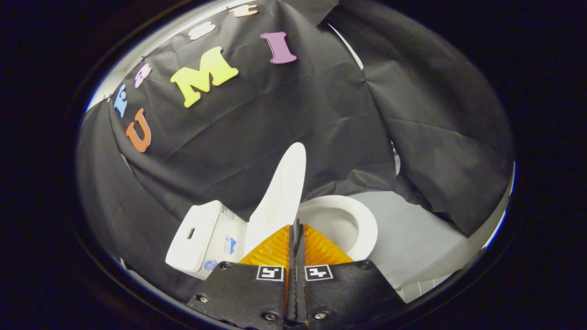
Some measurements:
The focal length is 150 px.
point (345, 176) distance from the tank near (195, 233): 1064 mm
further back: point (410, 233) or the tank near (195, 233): Point (410, 233)
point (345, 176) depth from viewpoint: 1120 mm
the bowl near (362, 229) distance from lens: 360 mm
